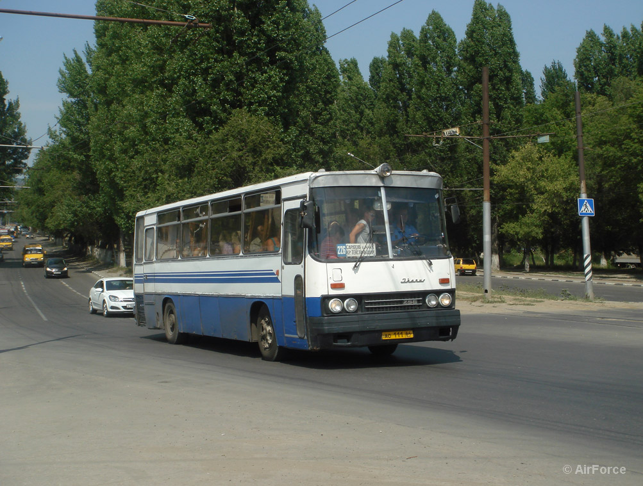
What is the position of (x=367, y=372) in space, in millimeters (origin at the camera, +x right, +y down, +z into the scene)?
(739, 2073, 11414)

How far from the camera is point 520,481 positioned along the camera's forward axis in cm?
550

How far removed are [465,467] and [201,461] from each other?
7.40 feet

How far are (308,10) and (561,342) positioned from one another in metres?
49.6

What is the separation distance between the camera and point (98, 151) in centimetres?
5078

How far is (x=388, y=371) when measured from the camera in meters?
11.4

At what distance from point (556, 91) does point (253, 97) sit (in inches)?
2159

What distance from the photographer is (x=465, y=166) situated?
209 ft

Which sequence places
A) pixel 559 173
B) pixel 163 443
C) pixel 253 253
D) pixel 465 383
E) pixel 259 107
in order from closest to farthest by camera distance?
pixel 163 443
pixel 465 383
pixel 253 253
pixel 259 107
pixel 559 173

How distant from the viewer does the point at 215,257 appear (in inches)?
578

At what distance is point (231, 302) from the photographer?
45.8 ft

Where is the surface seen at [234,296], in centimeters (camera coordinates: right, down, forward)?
(-169, 104, 1382)

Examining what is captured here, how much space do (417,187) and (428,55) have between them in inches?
2178

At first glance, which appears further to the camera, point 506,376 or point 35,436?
point 506,376

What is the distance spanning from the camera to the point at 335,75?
57000 millimetres

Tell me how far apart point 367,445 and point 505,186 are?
2358 inches

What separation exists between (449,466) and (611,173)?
50932mm

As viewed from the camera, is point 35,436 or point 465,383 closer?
point 35,436

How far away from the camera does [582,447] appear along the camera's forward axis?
6.50 m

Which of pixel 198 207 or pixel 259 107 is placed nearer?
pixel 198 207

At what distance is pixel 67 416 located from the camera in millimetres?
8367

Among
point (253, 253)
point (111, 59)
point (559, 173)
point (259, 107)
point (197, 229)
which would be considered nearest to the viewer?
point (253, 253)

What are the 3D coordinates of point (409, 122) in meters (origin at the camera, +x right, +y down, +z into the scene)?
(7.84, -10.76, 63.69)
